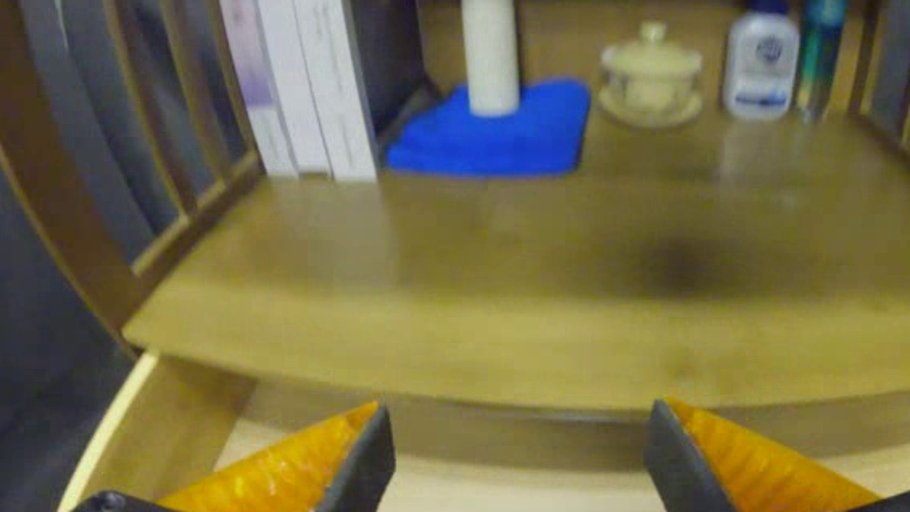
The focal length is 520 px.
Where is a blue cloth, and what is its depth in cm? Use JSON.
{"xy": [453, 142], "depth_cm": 36.9}
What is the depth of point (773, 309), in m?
0.222
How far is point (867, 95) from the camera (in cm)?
40.9
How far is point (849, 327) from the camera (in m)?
0.205
